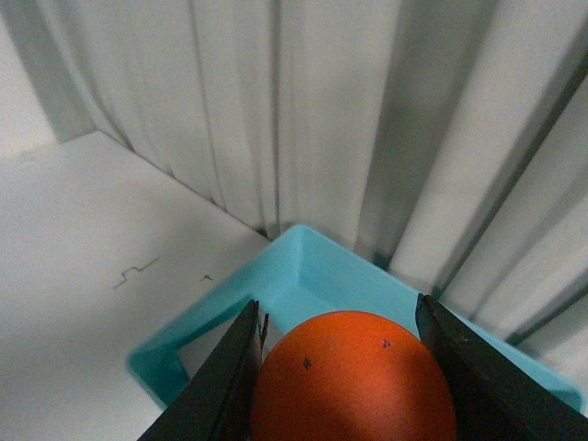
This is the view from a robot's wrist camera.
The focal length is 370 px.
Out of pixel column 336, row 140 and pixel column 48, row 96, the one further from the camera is pixel column 48, row 96.
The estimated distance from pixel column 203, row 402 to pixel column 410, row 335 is 4.9 cm.
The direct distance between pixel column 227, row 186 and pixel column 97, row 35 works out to 27.3 cm.
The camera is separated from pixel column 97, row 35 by 49.9 cm.
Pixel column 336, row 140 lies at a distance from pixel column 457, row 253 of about 15.9 cm.
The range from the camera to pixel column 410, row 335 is 8.6 cm.
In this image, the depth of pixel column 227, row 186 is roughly 51.9 cm.
